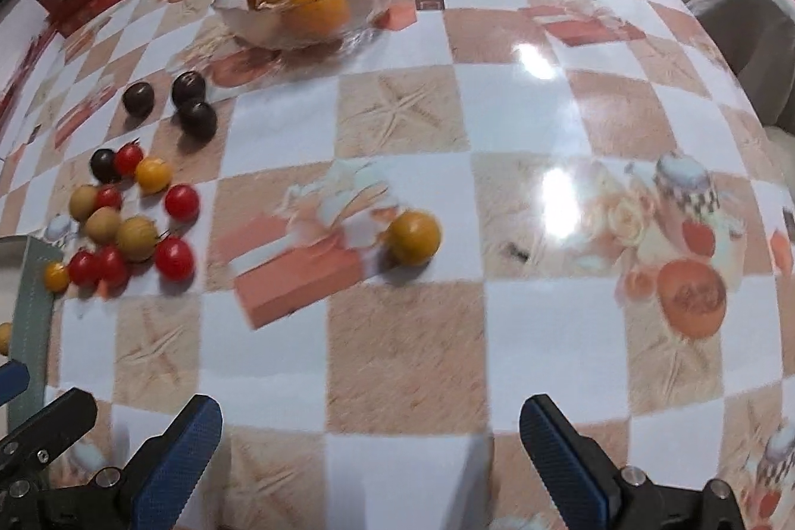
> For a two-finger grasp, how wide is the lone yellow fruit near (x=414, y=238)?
~2.4 cm
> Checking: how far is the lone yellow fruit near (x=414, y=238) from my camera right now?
~13.9 cm
